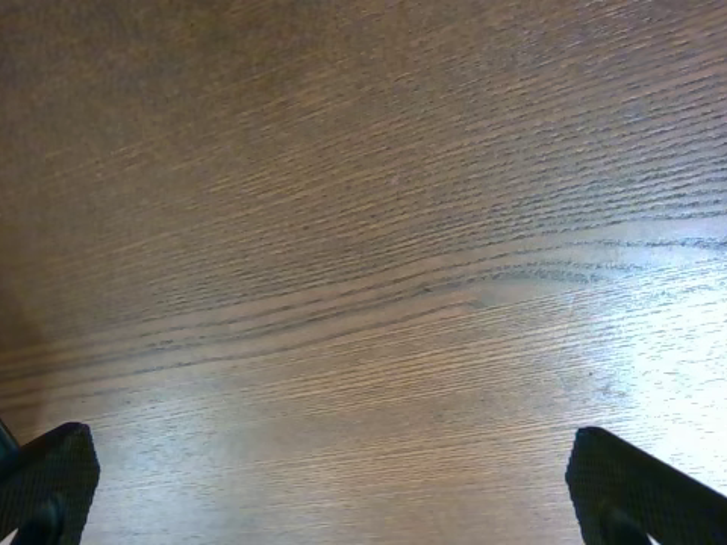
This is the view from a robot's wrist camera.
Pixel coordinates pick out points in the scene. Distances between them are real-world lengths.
<question>Report the point-to-point distance between the spot at (x=97, y=93) and the spot at (x=62, y=152).</question>
<answer>~0.032 m</answer>
<question>Give me the depth of the spot at (x=682, y=516).</question>
<answer>~0.069 m</answer>
<question>Given the spot at (x=524, y=350) and the spot at (x=97, y=93), return the one farther from the camera.</question>
<answer>the spot at (x=524, y=350)</answer>
<question>How do the spot at (x=293, y=386) and the spot at (x=338, y=150) compare, which is closer to the camera?</question>
<answer>the spot at (x=338, y=150)</answer>
<question>Please report the distance between the lens and the spot at (x=547, y=255).</question>
<answer>~0.198 m</answer>
<question>Depth to the spot at (x=62, y=152), please.</question>
<answer>~0.198 m</answer>
